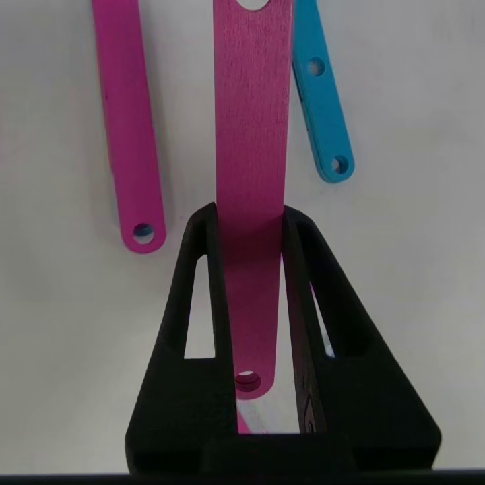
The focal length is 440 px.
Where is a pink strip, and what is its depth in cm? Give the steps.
Position in the image: (252, 135)
Edge pixels: (216, 199), (283, 199)
Size in pixels = 283 - 216 = 67 px
Physical size ~ 1.8 cm
Distance from the camera = focal length * physical size / size in pixels = 440 * 1.8 / 67 = 11.8 cm
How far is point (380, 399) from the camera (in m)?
0.07
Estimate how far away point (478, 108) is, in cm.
25.7
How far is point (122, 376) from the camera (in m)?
0.20
